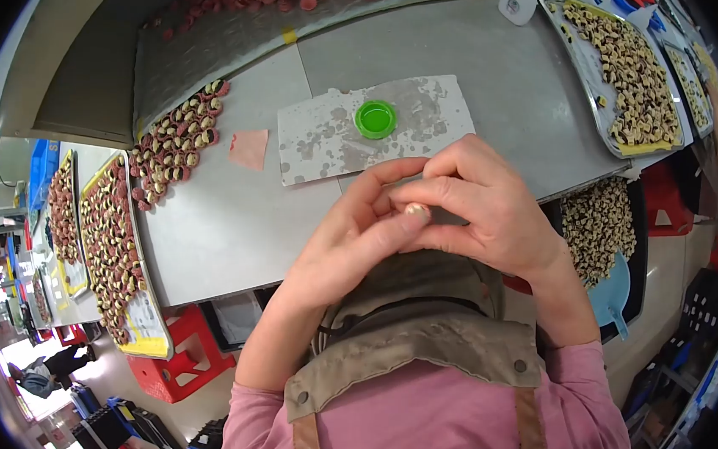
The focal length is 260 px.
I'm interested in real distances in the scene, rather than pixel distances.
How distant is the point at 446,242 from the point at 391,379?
0.125 m

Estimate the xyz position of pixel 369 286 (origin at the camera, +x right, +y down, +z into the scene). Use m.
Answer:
(0.015, 0.092, 0.376)

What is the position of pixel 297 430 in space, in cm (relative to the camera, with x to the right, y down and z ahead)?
(-5.1, 17.1, 16.2)

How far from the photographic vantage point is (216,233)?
0.282 m

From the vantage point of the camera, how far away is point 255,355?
0.796ft

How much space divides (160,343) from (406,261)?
17.40 inches

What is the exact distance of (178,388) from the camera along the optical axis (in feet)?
2.802

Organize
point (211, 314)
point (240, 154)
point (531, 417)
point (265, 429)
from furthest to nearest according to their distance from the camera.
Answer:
point (211, 314)
point (240, 154)
point (265, 429)
point (531, 417)

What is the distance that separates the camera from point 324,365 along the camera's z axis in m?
0.214

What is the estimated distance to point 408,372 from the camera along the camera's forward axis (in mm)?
194

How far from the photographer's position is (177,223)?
29.1 centimetres

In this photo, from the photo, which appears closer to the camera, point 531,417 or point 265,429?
point 531,417

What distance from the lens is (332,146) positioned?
24.2 cm

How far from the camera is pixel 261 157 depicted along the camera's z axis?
0.266 metres

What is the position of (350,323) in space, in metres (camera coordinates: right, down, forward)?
(-0.012, 0.143, 0.359)

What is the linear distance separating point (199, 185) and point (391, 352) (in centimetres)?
28.8

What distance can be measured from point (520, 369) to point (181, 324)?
1.425 meters

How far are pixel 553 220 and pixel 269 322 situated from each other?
20.23 inches

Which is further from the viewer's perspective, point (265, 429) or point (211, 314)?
point (211, 314)

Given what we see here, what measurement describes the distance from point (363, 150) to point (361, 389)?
0.213 metres

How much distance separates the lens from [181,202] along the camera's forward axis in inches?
11.32

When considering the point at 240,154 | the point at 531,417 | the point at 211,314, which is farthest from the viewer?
the point at 211,314

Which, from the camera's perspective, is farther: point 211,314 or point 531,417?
point 211,314
